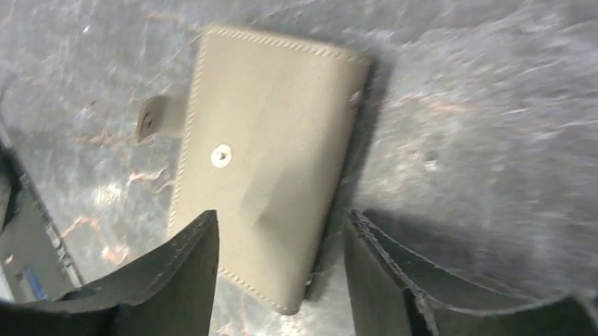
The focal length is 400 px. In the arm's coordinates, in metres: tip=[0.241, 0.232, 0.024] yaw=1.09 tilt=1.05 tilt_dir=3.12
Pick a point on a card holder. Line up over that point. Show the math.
Card holder: pixel (278, 83)
Spot straight below the gripper: (288, 216)
Offset right in the image ≈ -0.001 m
Offset up in the image ≈ 0.050 m
Image right, in the arm's axes = (cos(yaw), sin(yaw)) = (cos(1.09), sin(1.09)) = (0.462, 0.887)
Image up, in the arm's axes = (-sin(yaw), cos(yaw)) = (-0.887, 0.462)
Move = offset right * image right + offset up * image up = -0.001 * (0.462, 0.887) + 0.050 * (-0.887, 0.462) = (-0.045, 0.022) m
New position = tip + move = (0.241, 0.232) + (-0.045, 0.022) = (0.196, 0.254) m
Length of the move = sqrt((-0.045)^2 + 0.022^2) = 0.050 m
Already lined up (within 0.02 m)? 0.050 >= 0.02, so no
